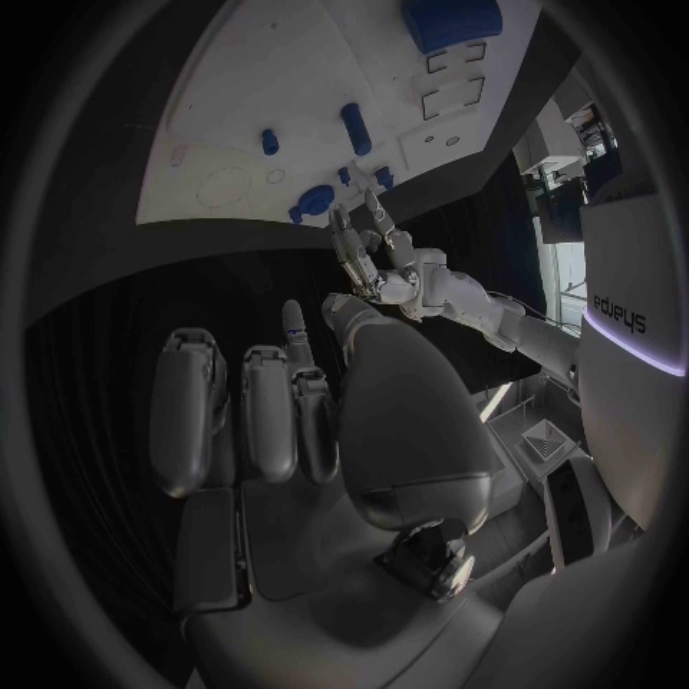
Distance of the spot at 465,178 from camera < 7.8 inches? No
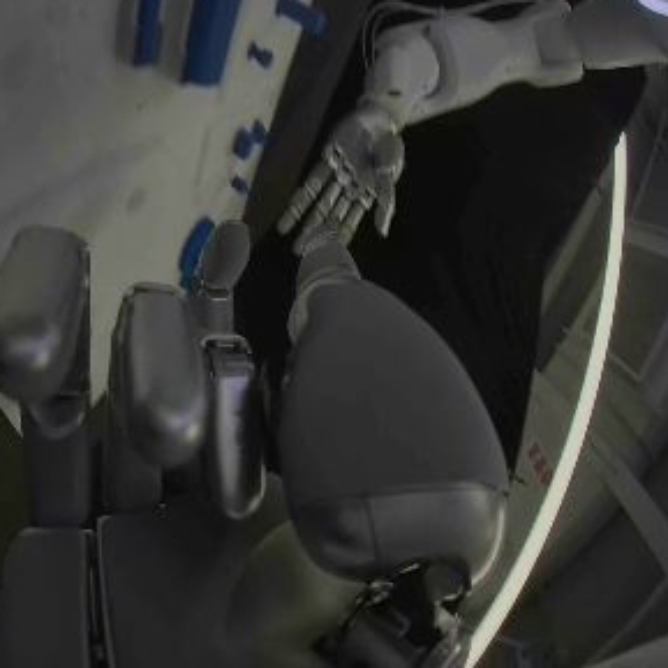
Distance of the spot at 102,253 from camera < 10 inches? Yes
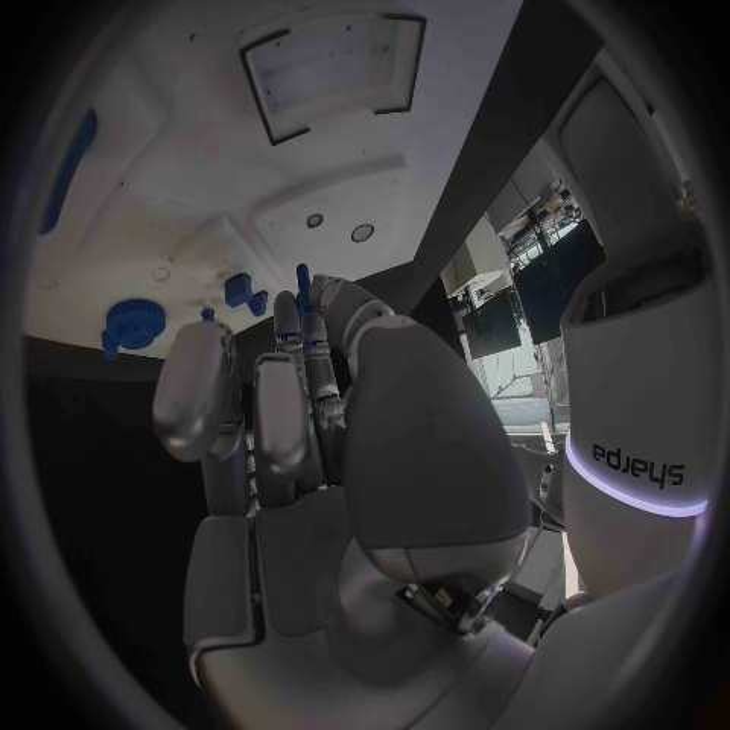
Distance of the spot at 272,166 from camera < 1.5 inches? No
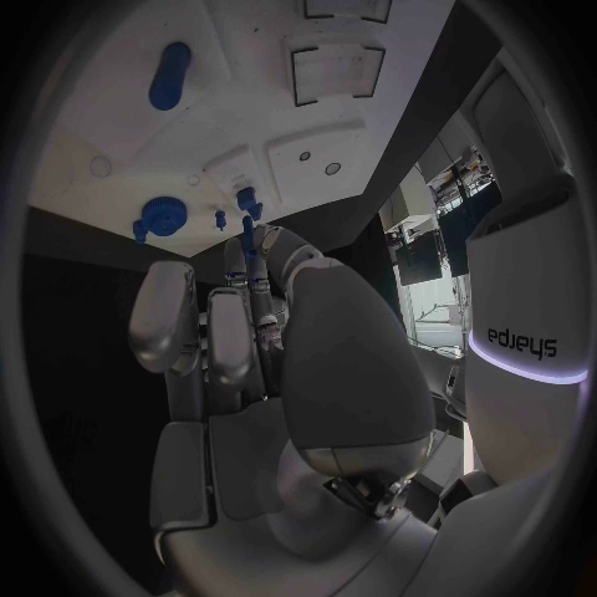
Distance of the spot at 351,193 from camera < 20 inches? Yes
